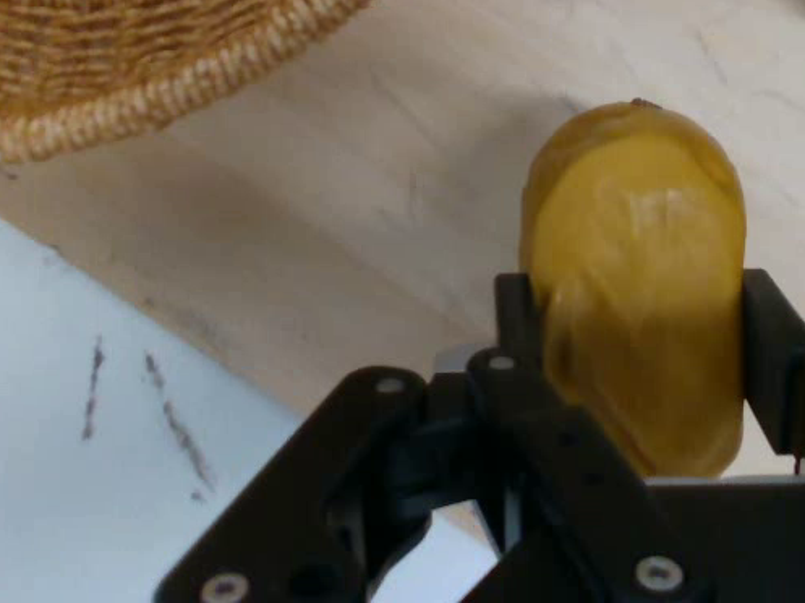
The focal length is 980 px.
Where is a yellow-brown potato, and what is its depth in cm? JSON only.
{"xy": [634, 205], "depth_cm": 18.4}
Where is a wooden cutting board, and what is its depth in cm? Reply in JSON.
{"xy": [318, 226], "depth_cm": 26.5}
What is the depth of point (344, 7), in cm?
18.8
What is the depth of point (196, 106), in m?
0.191
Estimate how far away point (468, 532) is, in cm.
27.8
